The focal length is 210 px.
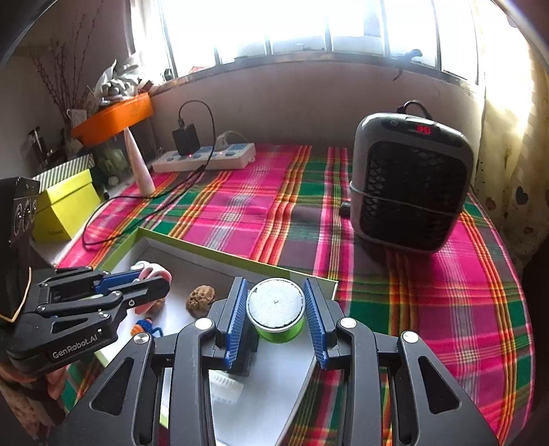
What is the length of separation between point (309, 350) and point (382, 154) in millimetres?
165

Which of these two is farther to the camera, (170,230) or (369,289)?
(170,230)

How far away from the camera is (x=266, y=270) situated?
0.168m

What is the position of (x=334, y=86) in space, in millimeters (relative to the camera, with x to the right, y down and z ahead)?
(136, -318, 377)

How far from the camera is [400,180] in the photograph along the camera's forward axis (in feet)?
0.493

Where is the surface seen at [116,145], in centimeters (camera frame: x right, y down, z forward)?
(-41.5, -22.5, 41.4)

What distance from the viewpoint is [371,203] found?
17.9 cm

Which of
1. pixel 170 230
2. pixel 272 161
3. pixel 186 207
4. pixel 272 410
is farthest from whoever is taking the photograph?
pixel 272 161

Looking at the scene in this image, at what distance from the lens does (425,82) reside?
0.968 ft

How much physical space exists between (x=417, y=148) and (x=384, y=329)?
5.84 inches

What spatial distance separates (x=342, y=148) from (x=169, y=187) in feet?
1.205

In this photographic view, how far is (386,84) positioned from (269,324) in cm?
50.5

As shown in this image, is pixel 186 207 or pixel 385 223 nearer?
pixel 385 223

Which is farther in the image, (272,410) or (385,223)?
(385,223)

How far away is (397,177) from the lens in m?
0.151

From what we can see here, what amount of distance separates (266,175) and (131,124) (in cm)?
40.9

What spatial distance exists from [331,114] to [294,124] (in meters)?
0.092

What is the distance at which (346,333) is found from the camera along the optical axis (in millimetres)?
73

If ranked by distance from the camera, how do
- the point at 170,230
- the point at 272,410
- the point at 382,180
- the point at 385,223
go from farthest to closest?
the point at 170,230 → the point at 385,223 → the point at 382,180 → the point at 272,410

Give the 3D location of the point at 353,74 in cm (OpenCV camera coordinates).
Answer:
(17.7, -34.2, 34.5)

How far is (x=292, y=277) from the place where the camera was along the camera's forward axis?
0.526 feet

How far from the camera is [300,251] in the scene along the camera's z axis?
8.65 inches

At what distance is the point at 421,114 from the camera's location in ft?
1.126
